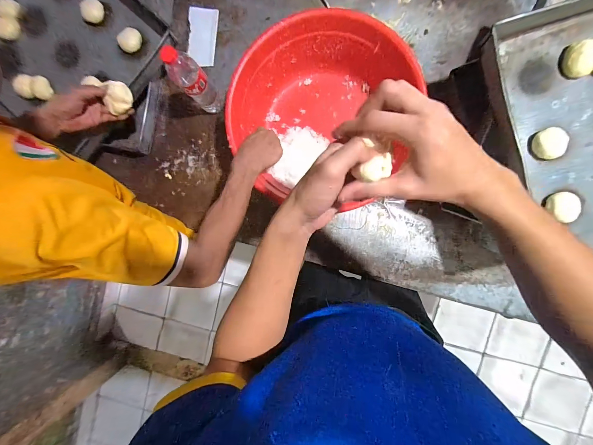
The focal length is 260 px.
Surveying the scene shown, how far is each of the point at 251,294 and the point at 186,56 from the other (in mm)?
529

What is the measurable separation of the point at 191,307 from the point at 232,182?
1454 mm

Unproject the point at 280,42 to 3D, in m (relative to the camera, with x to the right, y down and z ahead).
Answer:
(-0.038, -0.410, 0.598)

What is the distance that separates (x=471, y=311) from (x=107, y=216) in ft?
5.65

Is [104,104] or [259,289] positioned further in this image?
[104,104]

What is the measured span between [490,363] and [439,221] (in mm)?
1382

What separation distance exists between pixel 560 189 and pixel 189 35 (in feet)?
3.16

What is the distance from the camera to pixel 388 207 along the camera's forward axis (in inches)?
27.76

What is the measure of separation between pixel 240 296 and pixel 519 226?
313 mm

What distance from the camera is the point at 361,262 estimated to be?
0.72 meters

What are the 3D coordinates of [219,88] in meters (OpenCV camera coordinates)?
(-0.203, -0.353, 0.693)

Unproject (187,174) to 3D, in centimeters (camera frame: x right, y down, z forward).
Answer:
(-31.5, -13.9, 75.6)

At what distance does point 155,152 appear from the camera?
0.76 meters

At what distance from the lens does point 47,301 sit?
120.8cm

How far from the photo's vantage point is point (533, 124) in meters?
0.51

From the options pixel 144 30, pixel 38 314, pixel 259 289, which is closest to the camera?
pixel 259 289

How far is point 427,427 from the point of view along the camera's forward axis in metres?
0.24

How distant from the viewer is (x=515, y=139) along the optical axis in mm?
465

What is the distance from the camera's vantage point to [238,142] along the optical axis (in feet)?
1.95

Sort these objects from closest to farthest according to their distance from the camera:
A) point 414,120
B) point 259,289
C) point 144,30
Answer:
1. point 414,120
2. point 259,289
3. point 144,30

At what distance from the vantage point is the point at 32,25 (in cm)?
73.2

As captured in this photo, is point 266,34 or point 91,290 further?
point 91,290
